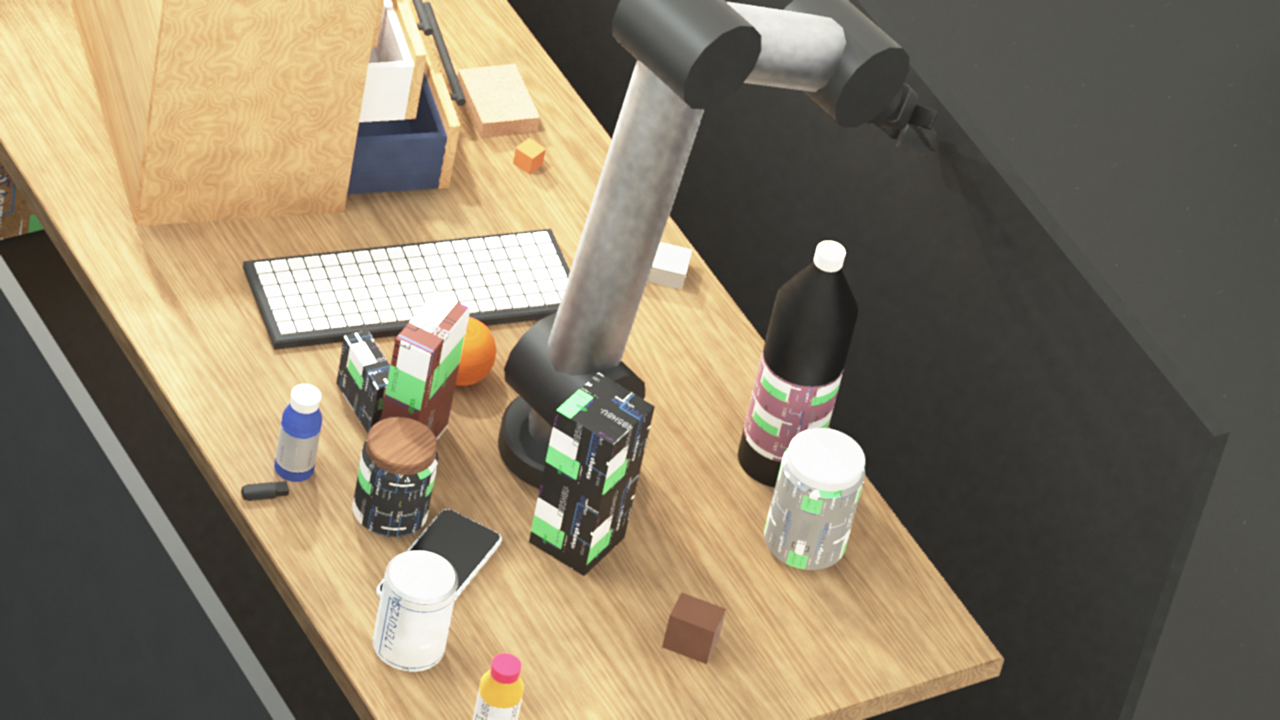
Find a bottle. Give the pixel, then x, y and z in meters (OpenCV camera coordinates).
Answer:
[500,690], at (-0.140, 0.331, 5.149)

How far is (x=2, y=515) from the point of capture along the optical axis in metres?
5.455

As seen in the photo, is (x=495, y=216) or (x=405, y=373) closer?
(x=405, y=373)

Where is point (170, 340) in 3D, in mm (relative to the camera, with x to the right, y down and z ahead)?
(-506, -21, 5549)

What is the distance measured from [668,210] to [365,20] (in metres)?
0.468

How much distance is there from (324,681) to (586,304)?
1.078m

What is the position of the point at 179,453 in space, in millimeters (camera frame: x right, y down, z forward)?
(-582, 118, 6504)

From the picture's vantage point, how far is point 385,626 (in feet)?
17.152

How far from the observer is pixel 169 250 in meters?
5.650

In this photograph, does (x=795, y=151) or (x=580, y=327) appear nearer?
(x=580, y=327)

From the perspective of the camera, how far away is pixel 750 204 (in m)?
6.042

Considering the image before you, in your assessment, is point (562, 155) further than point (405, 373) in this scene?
Yes

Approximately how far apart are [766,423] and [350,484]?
0.447 meters

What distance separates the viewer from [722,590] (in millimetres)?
5415

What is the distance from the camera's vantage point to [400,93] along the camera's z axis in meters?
5.658

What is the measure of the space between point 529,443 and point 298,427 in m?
0.260

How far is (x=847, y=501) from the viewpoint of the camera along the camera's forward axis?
212.18 inches

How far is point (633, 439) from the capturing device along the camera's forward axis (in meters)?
5.306
